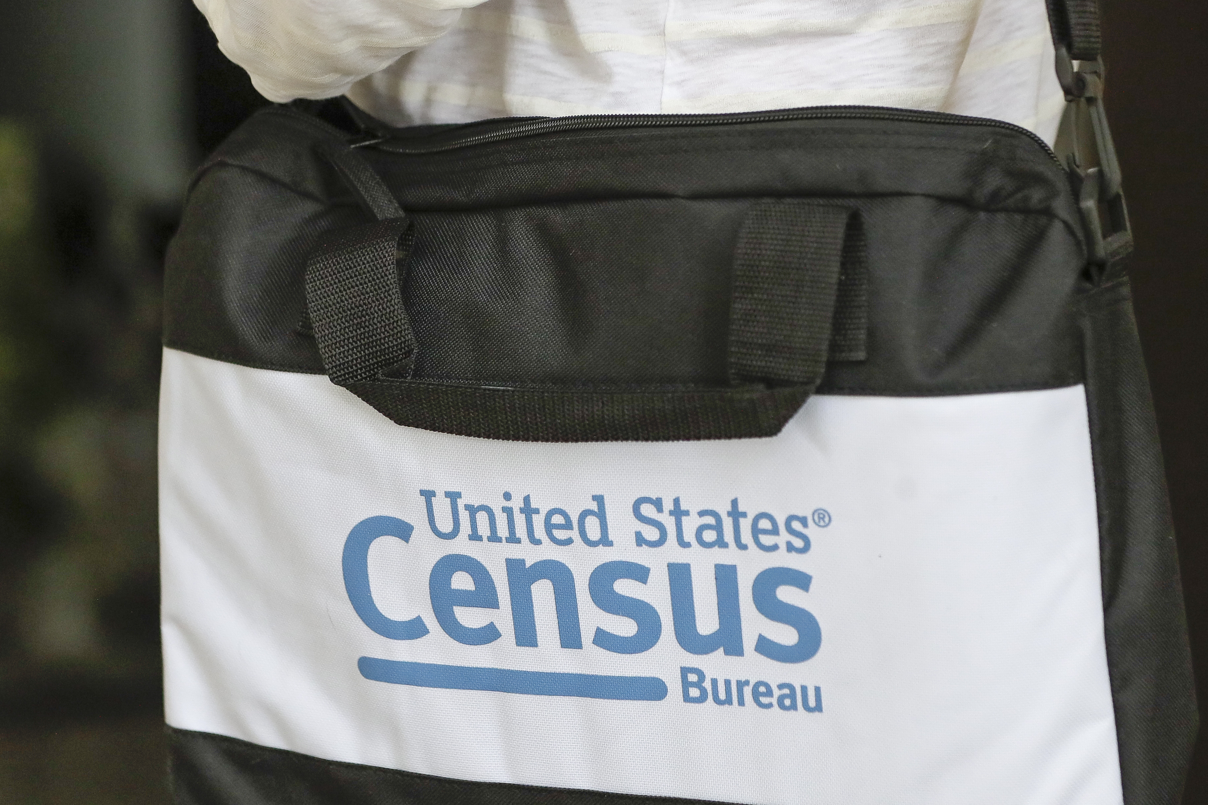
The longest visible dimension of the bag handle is 0.22 metres.
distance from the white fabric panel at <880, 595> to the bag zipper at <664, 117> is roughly 0.21 metres
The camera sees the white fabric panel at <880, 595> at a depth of 0.64 metres.
